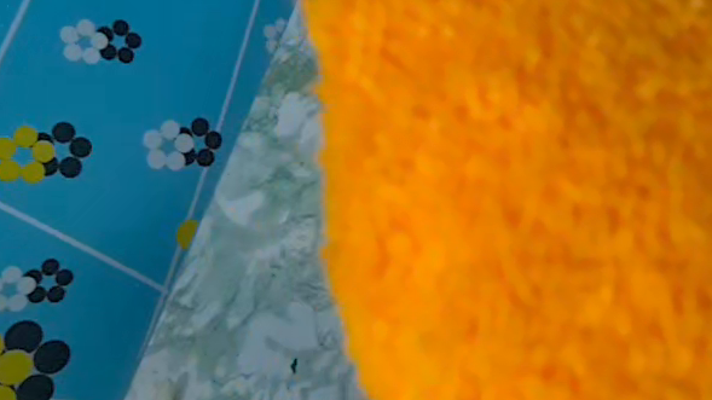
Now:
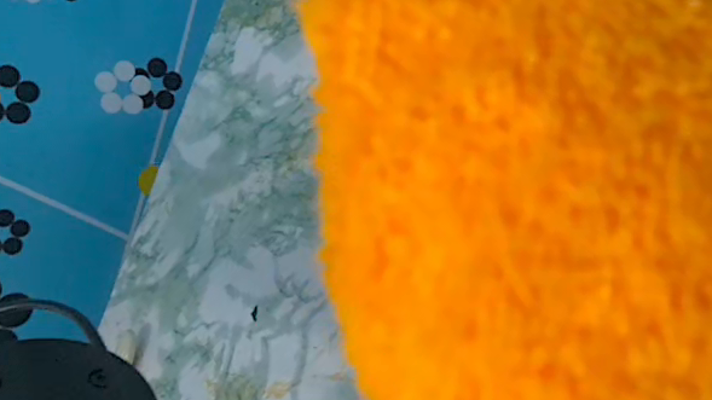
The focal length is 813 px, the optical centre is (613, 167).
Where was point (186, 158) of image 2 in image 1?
[228, 215]
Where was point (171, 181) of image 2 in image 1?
[211, 236]
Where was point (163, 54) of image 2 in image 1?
[207, 115]
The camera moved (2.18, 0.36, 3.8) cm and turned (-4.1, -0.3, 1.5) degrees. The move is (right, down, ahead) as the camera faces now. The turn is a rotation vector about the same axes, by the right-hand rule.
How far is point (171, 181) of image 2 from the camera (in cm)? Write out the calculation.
Match in image 1: (211, 236)
Lens distortion: small
Without the rotation = (211, 236) rotated by (4.1, 0.3, -1.5) degrees = (219, 188)
Parallax in x = 219 - 171 = 48 px
Pixels from centre = 219 - 613 = -394 px
Depth = (focal length * move right - pixels from centre * move ahead) / parallax = (813 * 2.18 - (-394) * 3.8) / 48 = (1772.34 - (-1497.2)) / 48 = 3269.54 / 48 = 68.1 cm
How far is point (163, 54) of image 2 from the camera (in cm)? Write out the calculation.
Match in image 1: (207, 115)
Lens distortion: small, but non-square pixels can throw off triangulation
Estimated depth ≈ 75.9 cm
